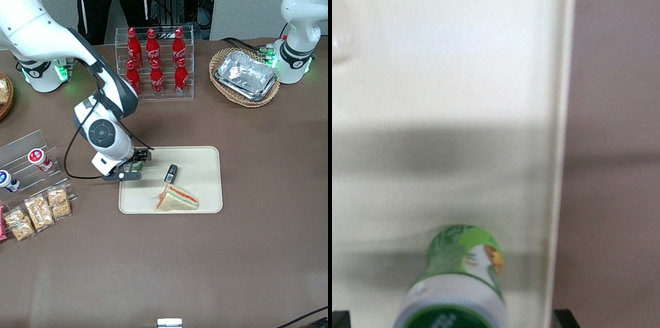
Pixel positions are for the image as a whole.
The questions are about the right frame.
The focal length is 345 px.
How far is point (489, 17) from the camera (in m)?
0.188
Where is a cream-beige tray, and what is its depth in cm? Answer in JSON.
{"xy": [455, 115], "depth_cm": 20.6}
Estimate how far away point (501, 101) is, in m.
0.202
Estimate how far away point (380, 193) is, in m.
0.225
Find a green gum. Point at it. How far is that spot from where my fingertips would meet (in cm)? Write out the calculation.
Where the fingertips would meet: pixel (455, 313), depth ≈ 15.5 cm
Green gum: pixel (455, 316), depth ≈ 15.0 cm
Forward = object depth - fingertip depth = 15.0 - 15.5 = -0.5 cm
Right of the fingertips ≈ 0.0 cm
Down from the fingertips ≈ -0.1 cm
Straight-line distance = √(forward² + right² + down²) = √((-0.5)² + 0.0² + (-0.1)²) = 0.5 cm
